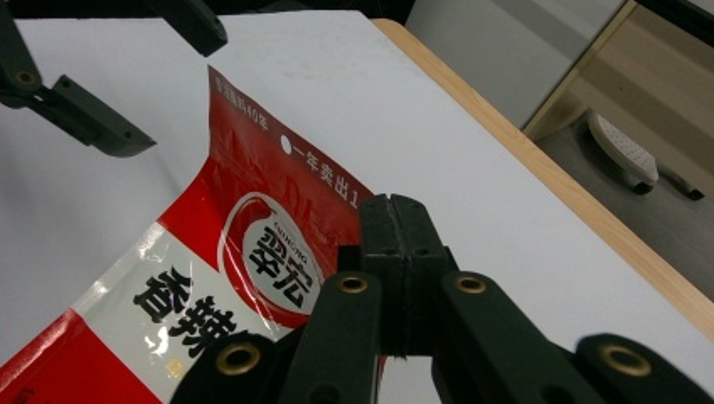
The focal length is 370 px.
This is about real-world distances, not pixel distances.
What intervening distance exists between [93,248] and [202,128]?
12.7 centimetres

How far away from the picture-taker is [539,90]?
52.82 inches

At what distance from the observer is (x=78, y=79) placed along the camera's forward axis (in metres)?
0.30

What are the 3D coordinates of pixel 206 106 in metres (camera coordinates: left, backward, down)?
(0.133, -0.323, -0.084)

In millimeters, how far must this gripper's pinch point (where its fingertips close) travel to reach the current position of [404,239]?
25

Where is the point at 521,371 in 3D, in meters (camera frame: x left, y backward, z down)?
(-0.023, -0.050, 0.023)

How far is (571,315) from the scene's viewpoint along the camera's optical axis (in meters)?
0.29

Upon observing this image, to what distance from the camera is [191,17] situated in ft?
0.66

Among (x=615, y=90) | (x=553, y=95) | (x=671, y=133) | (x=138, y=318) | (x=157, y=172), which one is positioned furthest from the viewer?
(x=553, y=95)

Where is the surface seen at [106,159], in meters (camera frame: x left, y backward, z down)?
(0.180, -0.262, -0.031)

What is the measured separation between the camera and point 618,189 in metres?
1.56

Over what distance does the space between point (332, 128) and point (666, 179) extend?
6.613 feet

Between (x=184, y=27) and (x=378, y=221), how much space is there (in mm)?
184

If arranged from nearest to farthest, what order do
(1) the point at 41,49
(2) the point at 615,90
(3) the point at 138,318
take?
1. (3) the point at 138,318
2. (1) the point at 41,49
3. (2) the point at 615,90

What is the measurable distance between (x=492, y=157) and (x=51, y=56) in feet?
1.39

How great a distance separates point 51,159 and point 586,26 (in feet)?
4.66

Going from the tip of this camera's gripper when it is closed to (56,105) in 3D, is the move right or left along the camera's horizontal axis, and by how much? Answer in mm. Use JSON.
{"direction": "left", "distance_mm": 127}

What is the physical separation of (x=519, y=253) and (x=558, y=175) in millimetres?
180

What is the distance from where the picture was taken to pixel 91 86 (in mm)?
300

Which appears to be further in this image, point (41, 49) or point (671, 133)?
point (671, 133)

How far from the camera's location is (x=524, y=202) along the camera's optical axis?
0.36 metres

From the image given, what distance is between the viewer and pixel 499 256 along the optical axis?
31.0 cm

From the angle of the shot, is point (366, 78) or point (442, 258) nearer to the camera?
point (442, 258)

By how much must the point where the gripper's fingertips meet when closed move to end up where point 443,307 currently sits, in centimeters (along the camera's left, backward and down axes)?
(-0.8, 4.3, 1.4)

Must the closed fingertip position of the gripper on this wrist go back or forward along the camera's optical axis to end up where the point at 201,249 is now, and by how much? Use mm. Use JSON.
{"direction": "forward", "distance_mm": 117}

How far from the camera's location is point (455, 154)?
1.252 ft

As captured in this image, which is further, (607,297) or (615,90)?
(615,90)
